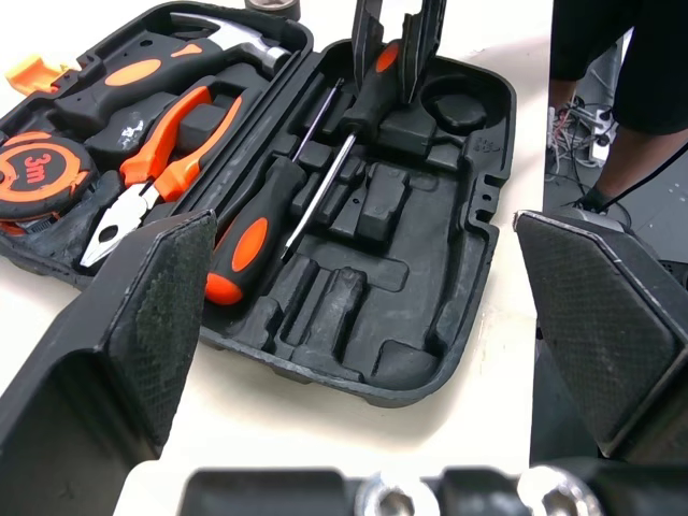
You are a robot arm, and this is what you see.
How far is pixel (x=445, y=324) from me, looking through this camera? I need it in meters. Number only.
0.193

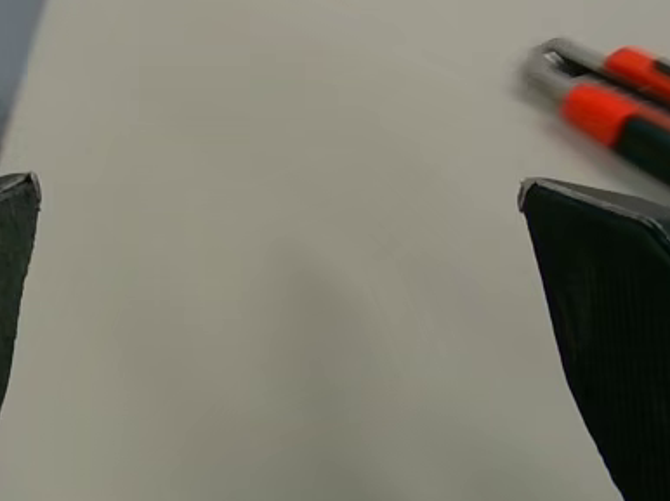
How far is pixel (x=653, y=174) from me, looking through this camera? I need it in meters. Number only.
0.209

